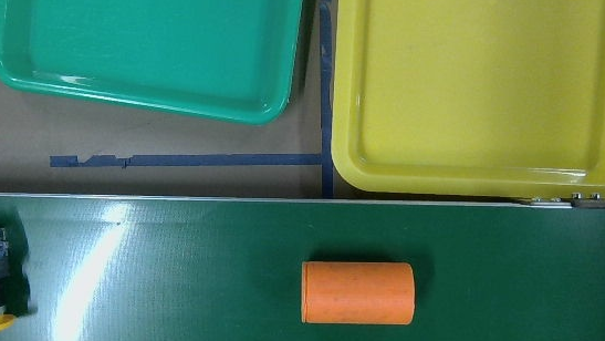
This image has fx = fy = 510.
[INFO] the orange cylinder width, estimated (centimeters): 4.5
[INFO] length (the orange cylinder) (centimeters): 8.1
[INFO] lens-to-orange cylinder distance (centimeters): 37.0
